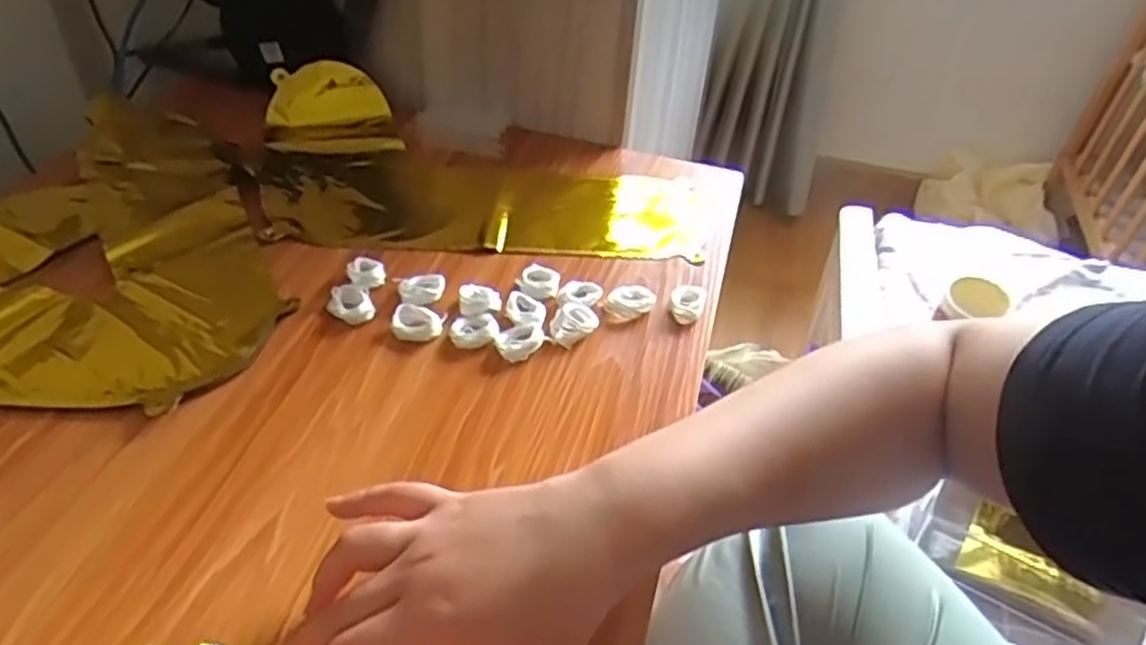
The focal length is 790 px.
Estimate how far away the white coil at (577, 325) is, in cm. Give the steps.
Edges: (551, 341), (593, 310)
True span ≈ 3.5 cm
Span in pixels = √((593 - 551)² + (341 - 310)²) = 52 px
Distance from the camera = focal length × true span / span in pixels = 790 × 3.5 / 52 = 53.2 cm
